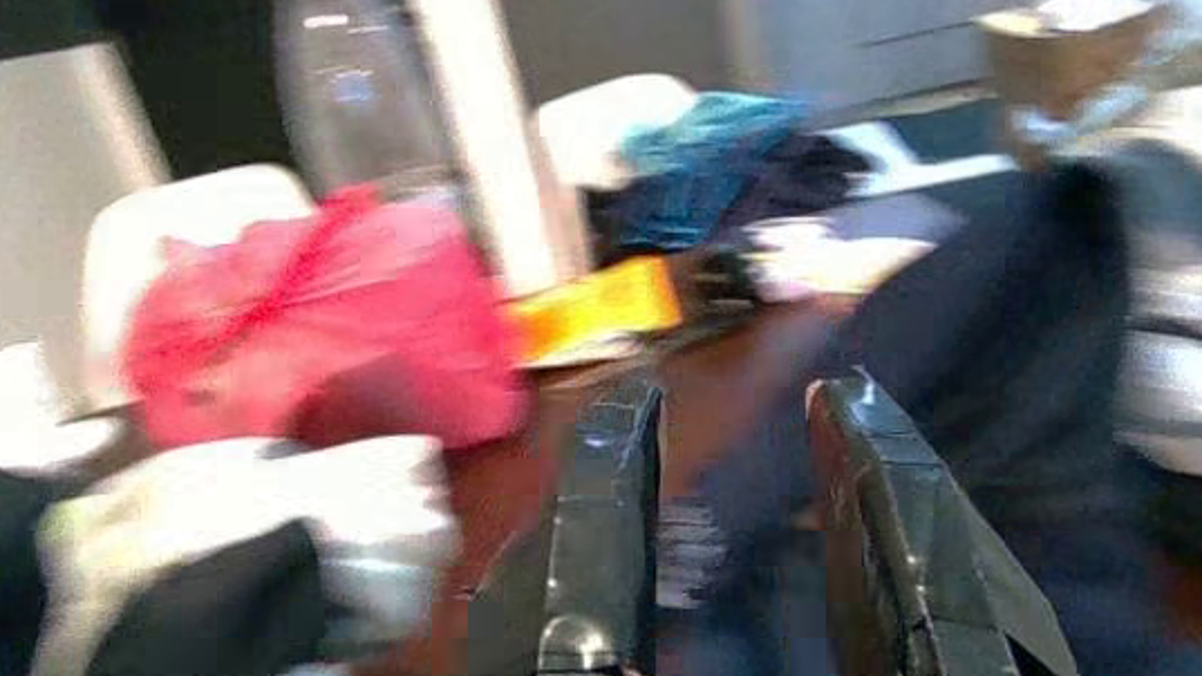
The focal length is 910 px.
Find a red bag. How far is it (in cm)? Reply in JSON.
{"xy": [345, 325], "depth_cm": 41.3}
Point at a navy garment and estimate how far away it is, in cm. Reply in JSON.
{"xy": [997, 336], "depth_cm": 24.8}
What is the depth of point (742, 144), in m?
1.075
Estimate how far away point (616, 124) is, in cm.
119.3
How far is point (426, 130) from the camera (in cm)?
50.2
